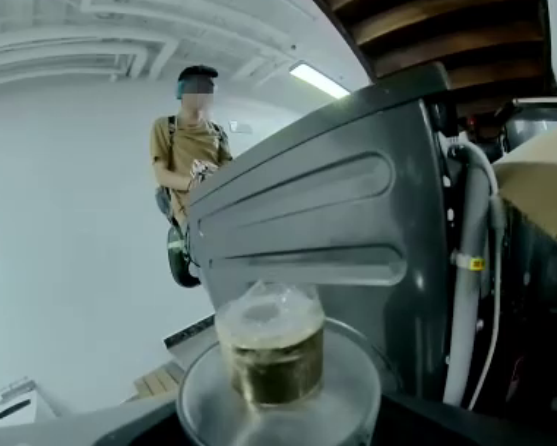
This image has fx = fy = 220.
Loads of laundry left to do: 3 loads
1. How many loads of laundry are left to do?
There are 3 loads of laundry left to do.
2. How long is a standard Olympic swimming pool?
50 metres
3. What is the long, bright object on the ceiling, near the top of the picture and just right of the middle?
A ceiling light
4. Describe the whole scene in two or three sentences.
A tilted, wide-angle view shows the side of a large dark grey appliance in a room with white walls and pipes along the ceiling. A person in a tan shirt stands behind it, and a grey hose and a white cable run down near its back edge. A round, clear-looking piece with a cloudy top and a brownish lower part is close to the camera at the bottom.
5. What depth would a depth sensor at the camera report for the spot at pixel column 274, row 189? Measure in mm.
318 millimetres
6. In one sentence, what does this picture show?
It shows a close, tilted view of a large grey appliance in a white-walled room, with a person standing behind it.
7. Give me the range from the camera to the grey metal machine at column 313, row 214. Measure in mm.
277 millimetres
